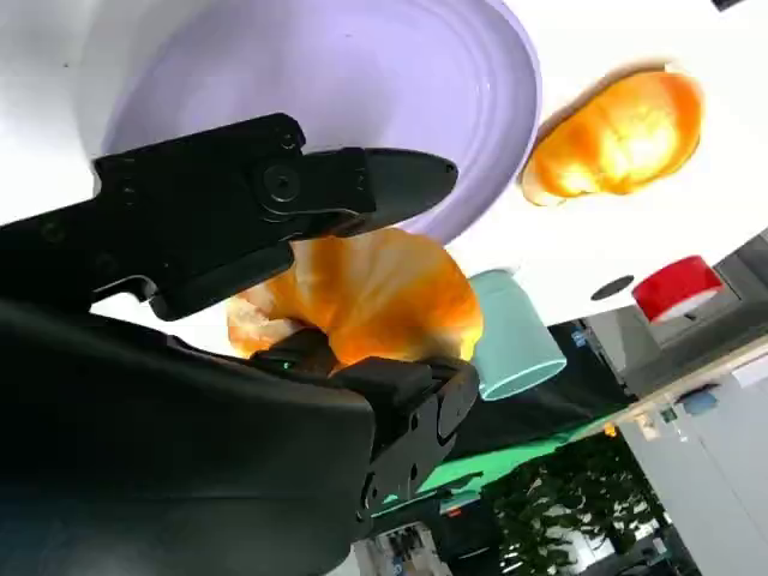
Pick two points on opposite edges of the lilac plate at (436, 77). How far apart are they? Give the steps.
Actual span ≈ 16.6 cm
Edges: (168, 39), (533, 137)
Span in pixels = sqrt((533 - 168)^2 + (137 - 39)^2) = 378 px
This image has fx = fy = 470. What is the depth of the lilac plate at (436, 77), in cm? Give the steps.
Depth = focal length * actual span / span in pixels = 470 * 16.6 / 378 = 20.6 cm
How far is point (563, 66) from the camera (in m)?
0.237
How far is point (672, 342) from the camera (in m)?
1.854
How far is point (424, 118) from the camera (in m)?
0.228
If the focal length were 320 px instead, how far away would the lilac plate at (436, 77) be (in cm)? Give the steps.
Depth = focal length * actual span / span in pixels = 320 * 16.6 / 378 = 14.1 cm
